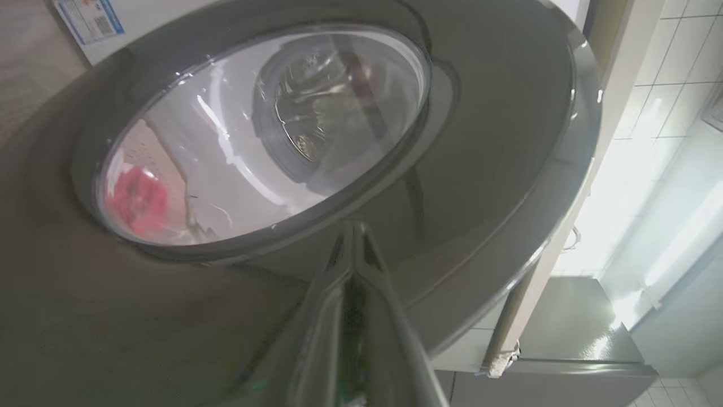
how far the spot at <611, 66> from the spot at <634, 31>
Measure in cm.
Roughly 4.8 centimetres
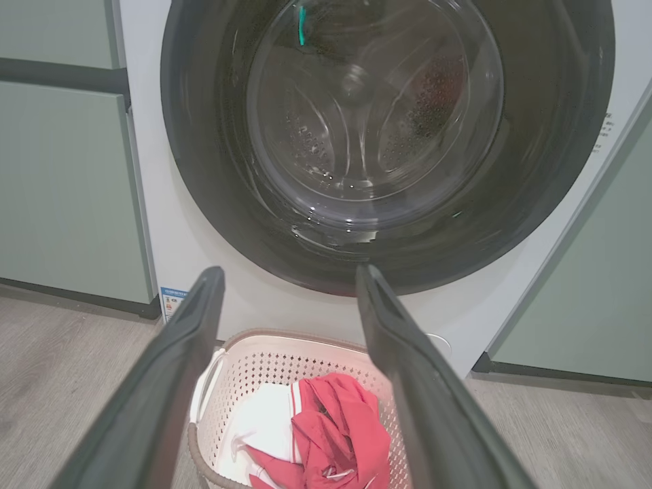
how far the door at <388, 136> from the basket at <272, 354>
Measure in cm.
Roughly 39.1 centimetres
